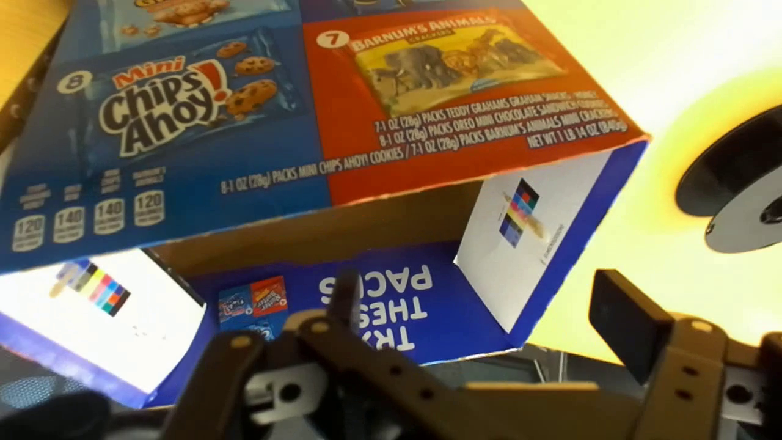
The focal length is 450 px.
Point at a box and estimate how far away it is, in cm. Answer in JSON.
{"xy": [244, 123], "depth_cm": 18.3}
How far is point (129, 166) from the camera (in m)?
0.174
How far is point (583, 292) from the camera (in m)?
0.804
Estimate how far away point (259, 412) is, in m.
0.111
